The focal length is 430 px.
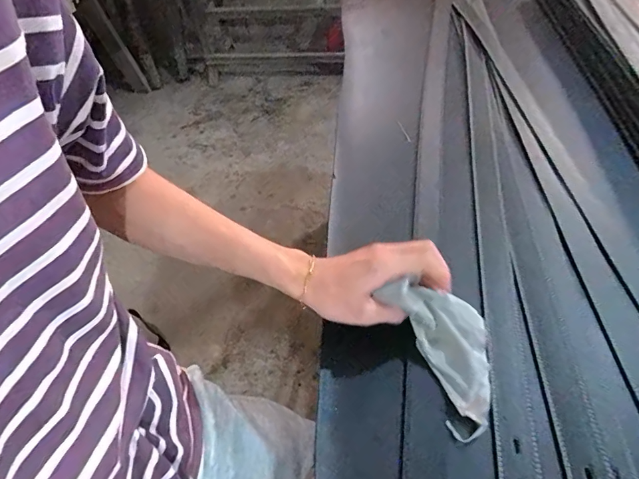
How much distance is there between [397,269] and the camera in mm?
378

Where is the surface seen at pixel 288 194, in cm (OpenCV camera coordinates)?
(-13.4, -19.7, 184.4)

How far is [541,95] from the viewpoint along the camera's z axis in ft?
2.474

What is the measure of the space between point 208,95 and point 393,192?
2157 millimetres

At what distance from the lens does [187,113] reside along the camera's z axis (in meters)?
2.361

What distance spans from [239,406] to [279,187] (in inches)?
58.07

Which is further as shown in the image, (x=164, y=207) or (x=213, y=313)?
(x=213, y=313)

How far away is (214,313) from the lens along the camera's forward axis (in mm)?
1335

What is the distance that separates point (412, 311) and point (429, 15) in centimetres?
88.4

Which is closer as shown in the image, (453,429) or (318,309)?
(453,429)

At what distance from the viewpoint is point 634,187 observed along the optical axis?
0.559m

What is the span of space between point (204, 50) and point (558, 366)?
2710mm

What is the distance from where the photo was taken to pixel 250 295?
137.8cm

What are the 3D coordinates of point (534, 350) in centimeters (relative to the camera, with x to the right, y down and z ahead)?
(19.9, 10.3, 39.8)

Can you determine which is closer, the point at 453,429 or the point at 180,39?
the point at 453,429

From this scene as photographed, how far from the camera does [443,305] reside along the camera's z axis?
40.1cm

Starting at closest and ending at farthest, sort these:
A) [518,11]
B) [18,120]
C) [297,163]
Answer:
1. [18,120]
2. [518,11]
3. [297,163]

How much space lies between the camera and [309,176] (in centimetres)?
188.6

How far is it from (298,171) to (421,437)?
164.2 cm

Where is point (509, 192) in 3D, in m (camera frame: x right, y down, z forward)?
(0.240, -0.059, 0.544)

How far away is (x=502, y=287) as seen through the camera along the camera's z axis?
1.462ft

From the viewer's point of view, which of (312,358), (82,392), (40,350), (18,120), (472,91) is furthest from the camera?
(312,358)

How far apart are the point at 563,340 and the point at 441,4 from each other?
0.879m
